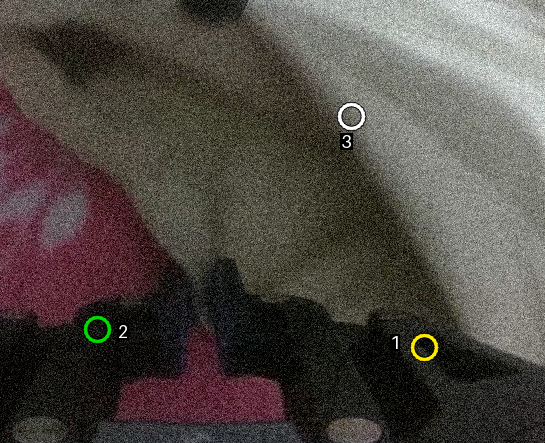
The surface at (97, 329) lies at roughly 8.4 centimetres from the camera.
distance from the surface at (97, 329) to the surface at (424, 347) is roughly 5.5 centimetres
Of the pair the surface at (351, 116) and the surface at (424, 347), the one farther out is the surface at (351, 116).
